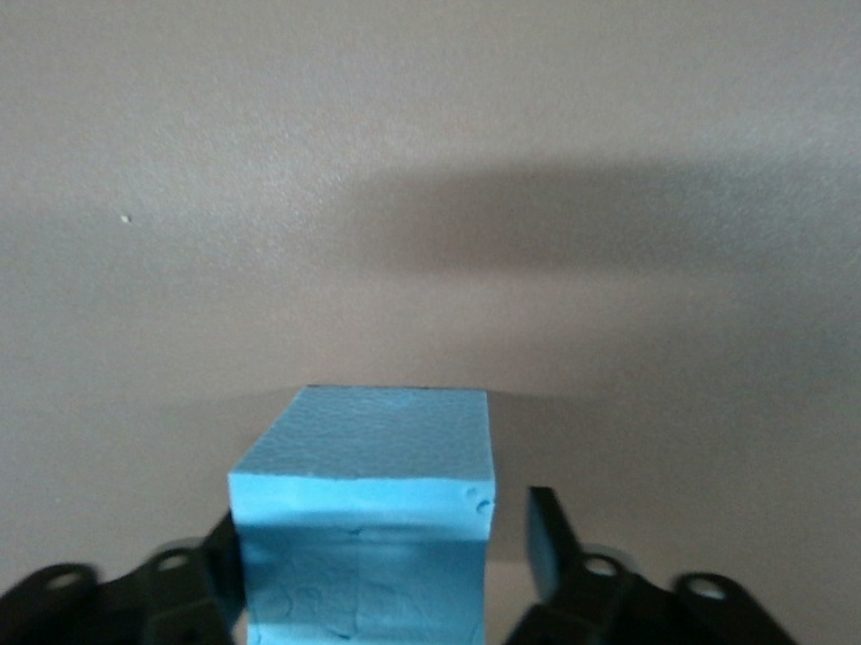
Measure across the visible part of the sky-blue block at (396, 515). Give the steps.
Actual span ≈ 5.6 cm
Opposite edges: (233, 515), (491, 515)
Span in the image = 491 - 233 = 258 px
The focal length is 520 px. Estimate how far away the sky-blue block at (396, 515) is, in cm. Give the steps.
Distance = focal length × actual span / span in the image = 520 × 5.6 / 258 = 11.3 cm
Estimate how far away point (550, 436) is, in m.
0.163
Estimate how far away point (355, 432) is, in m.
0.130
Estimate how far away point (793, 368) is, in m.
0.156
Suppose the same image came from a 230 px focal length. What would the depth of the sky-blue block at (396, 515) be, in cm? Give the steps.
Distance = focal length × actual span / span in the image = 230 × 5.6 / 258 = 5.0 cm
